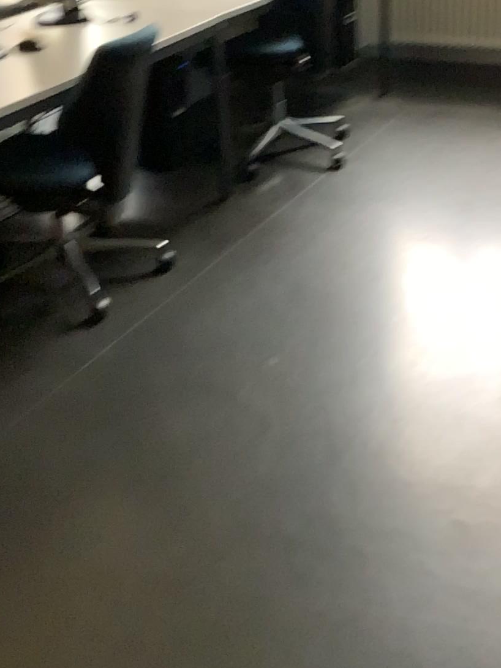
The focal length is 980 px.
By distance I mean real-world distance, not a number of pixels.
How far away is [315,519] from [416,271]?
122 centimetres

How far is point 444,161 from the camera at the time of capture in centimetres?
398

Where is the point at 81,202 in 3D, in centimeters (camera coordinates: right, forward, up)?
(-54, 309, 41)

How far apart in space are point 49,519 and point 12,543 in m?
0.10

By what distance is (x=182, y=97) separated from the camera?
375 centimetres

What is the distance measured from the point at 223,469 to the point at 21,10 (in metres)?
1.88

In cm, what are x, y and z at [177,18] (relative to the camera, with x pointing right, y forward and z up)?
(-25, 327, 107)

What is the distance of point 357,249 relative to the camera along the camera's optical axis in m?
3.35

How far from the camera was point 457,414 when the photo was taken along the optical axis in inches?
98.2

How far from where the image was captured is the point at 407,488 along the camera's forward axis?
2273 millimetres

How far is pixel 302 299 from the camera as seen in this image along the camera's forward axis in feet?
10.1

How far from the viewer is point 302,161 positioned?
13.4 feet

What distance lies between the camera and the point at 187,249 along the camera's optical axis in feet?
11.3

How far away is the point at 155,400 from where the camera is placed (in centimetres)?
264

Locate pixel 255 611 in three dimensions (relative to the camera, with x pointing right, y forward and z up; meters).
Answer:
(0.01, 1.98, -0.54)
